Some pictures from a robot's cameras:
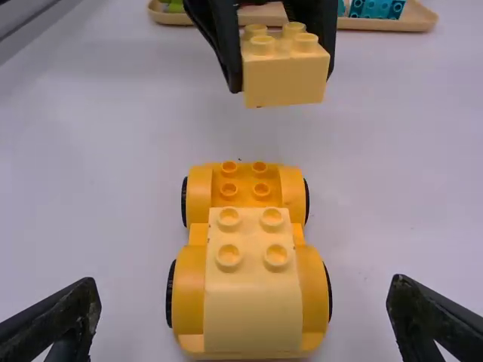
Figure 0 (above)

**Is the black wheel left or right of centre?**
left

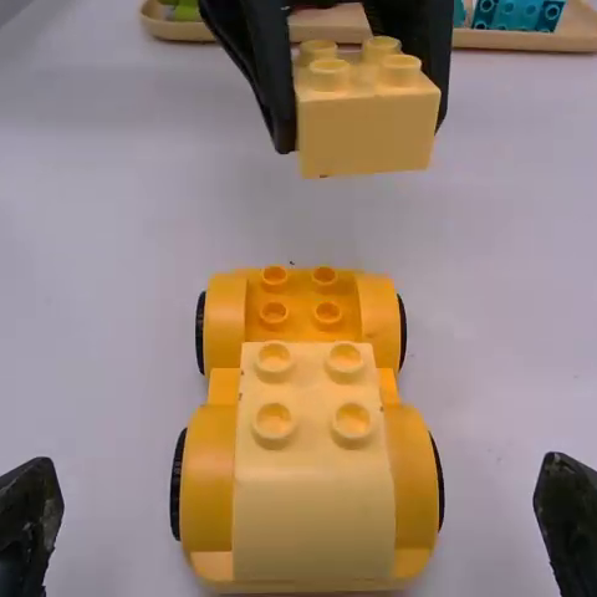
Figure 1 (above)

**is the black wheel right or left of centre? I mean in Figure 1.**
left

